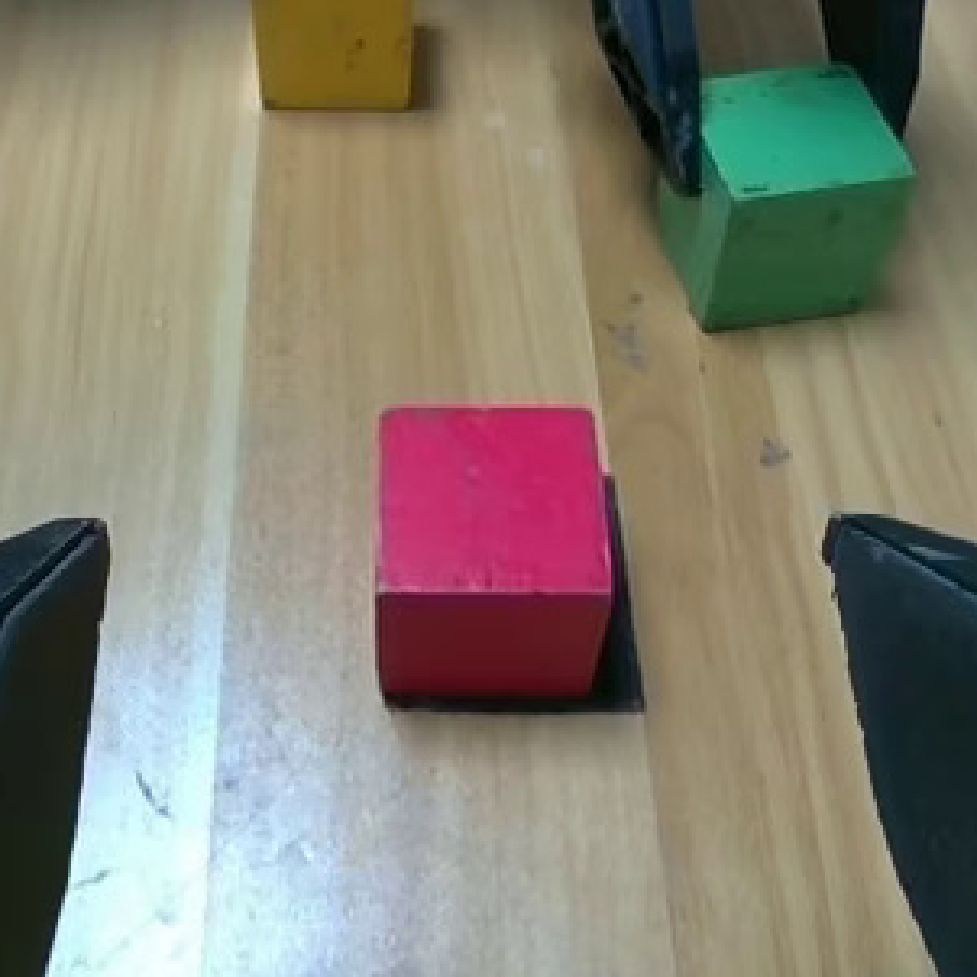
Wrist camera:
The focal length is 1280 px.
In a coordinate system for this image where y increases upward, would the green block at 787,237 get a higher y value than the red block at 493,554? yes
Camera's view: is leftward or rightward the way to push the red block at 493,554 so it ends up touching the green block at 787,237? rightward
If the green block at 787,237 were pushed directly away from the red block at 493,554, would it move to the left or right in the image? right
